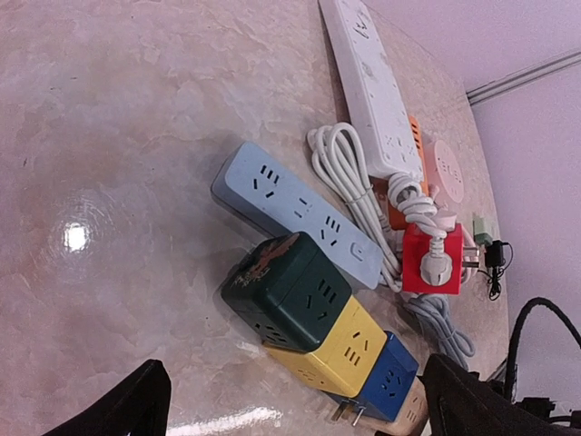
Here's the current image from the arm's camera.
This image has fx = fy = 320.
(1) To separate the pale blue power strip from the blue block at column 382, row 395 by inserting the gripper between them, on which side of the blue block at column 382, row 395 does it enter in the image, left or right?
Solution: left
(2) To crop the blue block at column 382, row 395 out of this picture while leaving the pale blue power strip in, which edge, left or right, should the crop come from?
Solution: right
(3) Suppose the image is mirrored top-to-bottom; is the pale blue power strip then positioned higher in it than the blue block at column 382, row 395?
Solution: no
